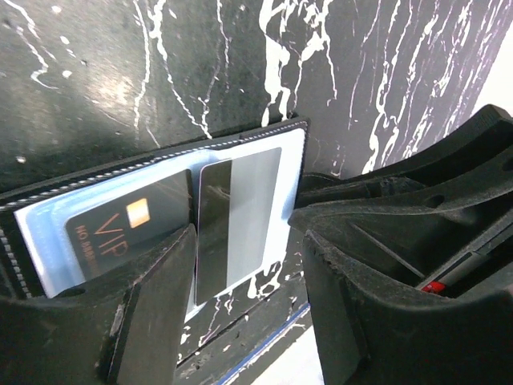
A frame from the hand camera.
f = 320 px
Question: Which direction, right or left, do you sweep the black VIP card at <118, 230> to get it closer to the gripper, as the camera sees it?
Answer: right

Question: To tow the card holder at <82, 194> toward the nearer side edge of the picture, do you pull it left?
Answer: yes

Question: If I rotate the picture 270 degrees clockwise, is the gripper above or below the black VIP card at <118, 230>?
Answer: above

